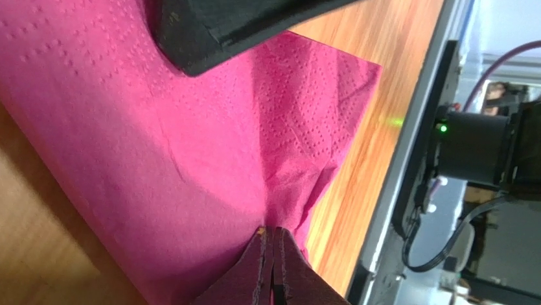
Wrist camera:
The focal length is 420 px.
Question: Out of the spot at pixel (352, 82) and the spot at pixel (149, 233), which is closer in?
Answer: spot at pixel (149, 233)

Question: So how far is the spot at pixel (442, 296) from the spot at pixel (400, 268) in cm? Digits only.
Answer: 49.1

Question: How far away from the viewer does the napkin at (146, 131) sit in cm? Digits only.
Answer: 8.9

